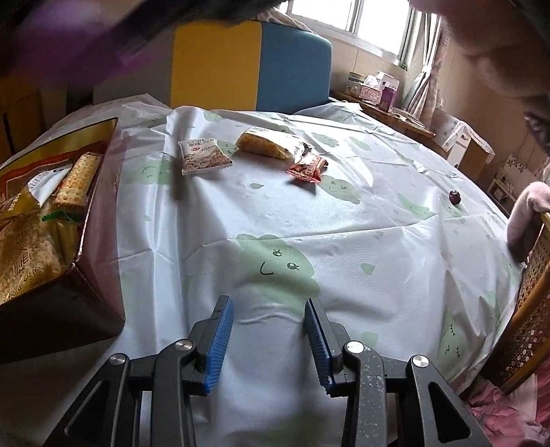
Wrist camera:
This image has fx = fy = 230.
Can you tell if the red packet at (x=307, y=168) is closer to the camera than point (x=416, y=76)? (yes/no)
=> Yes.
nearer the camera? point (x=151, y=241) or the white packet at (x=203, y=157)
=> point (x=151, y=241)
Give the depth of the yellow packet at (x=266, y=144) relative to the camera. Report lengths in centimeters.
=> 26.4
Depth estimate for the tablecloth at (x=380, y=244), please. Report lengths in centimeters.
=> 18.4
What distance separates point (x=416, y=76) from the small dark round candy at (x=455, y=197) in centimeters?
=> 164.6
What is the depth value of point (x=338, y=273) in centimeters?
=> 14.9
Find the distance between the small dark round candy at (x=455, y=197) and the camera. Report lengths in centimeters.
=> 32.7
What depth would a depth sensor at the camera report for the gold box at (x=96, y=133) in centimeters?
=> 21.6
